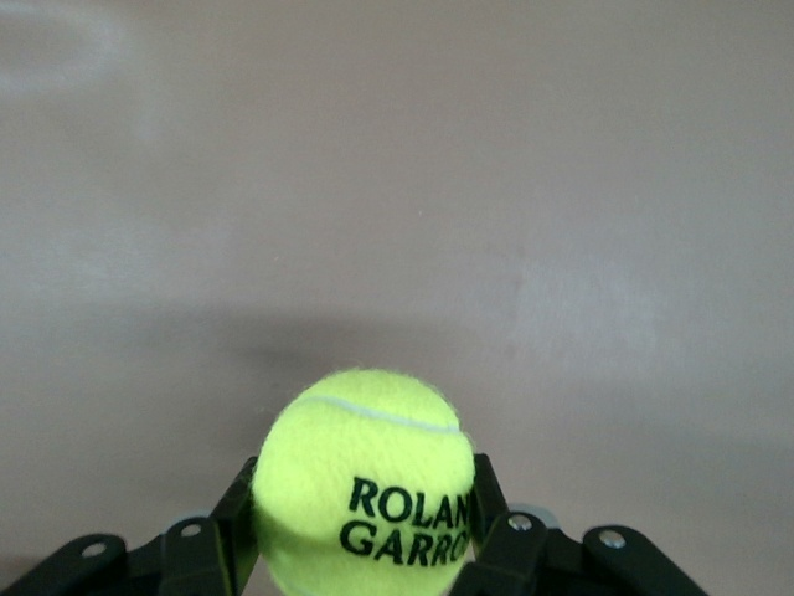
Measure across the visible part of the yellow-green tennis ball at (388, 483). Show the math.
True size: about 6.0 cm
Edges: (252, 483), (472, 483)
Size in the image = 472 - 252 = 220 px
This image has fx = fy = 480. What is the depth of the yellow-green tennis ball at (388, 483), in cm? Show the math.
Distance = focal length * true size / size in the image = 480 * 6.0 / 220 = 13.1 cm
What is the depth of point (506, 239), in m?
0.325
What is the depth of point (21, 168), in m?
0.354
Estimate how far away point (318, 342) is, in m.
0.332
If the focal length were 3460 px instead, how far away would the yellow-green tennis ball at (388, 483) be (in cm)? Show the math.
Distance = focal length * true size / size in the image = 3460 * 6.0 / 220 = 94.4 cm
